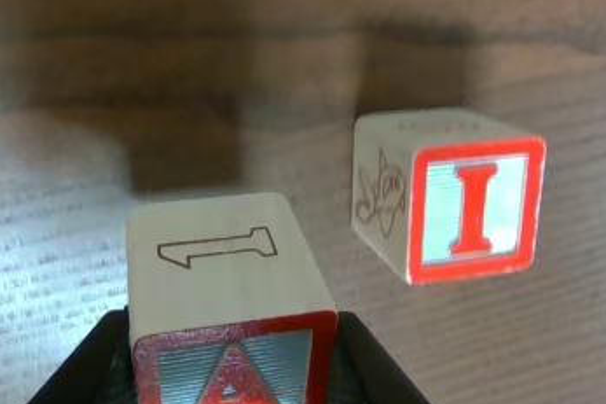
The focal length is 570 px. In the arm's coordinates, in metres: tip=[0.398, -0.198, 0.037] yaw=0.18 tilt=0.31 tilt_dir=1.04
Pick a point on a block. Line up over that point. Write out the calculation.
Block: at (231, 306)
Where the gripper would land: (220, 341)
Error right in the picture ~ -0.001 m
Error up in the picture ~ 0.013 m
Picture right, in the arm's axes = (cos(yaw), sin(yaw)) = (cos(0.18), sin(0.18)) = (0.984, 0.179)
Picture up, in the arm's axes = (-sin(yaw), cos(yaw)) = (-0.179, 0.984)
Move = error right * picture right + error up * picture up = -0.001 * (0.984, 0.179) + 0.013 * (-0.179, 0.984) = (-0.003, 0.013) m
New position = tip + move = (0.398, -0.198) + (-0.003, 0.013) = (0.395, -0.185) m
Distance to move = sqrt((-0.003)**2 + 0.013**2) = 0.013 m
Lined up before the move (within 0.02 m)? 0.013 < 0.02, so yes
